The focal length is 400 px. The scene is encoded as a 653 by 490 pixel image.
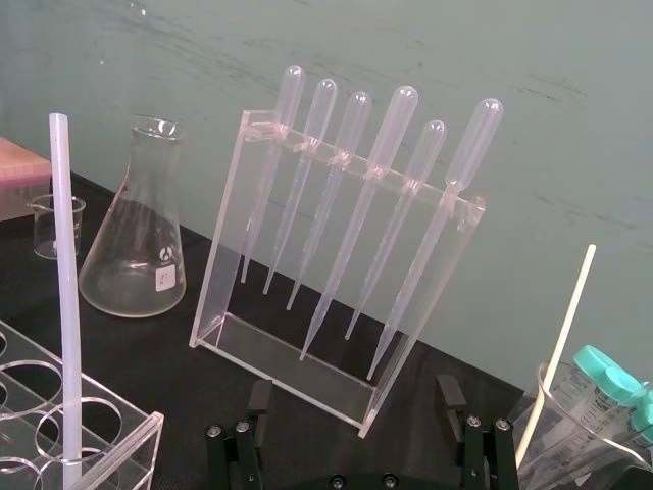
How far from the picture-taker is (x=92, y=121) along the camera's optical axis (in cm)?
82.0

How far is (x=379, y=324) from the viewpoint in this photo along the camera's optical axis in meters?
0.425

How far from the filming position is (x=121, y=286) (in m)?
0.311

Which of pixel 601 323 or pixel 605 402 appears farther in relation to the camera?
pixel 601 323

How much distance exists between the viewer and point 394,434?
30.5 centimetres

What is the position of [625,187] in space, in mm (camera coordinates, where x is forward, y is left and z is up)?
(543, -403, 88)

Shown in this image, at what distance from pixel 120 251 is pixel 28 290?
0.086 meters

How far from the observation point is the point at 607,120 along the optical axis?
52.7 centimetres

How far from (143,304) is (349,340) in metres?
0.184

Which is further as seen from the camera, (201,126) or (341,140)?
(201,126)

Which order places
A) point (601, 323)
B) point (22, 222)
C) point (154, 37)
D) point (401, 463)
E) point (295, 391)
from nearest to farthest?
point (401, 463) → point (295, 391) → point (22, 222) → point (601, 323) → point (154, 37)

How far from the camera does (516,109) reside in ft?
1.836

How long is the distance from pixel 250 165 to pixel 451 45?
0.436 meters

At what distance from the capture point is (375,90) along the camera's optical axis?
61.7 centimetres

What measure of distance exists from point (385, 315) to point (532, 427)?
0.442 meters

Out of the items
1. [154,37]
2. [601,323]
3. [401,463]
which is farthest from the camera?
[154,37]

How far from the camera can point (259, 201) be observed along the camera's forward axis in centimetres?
28.4

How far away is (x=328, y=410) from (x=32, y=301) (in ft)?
0.801

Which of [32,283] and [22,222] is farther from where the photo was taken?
[22,222]

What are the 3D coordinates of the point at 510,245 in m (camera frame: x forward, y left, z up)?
(0.619, -0.278, 0.009)

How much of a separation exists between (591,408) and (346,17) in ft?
1.918

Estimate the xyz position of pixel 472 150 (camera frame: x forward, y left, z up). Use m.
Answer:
(0.227, -0.081, 0.057)

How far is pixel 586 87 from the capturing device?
20.63 inches
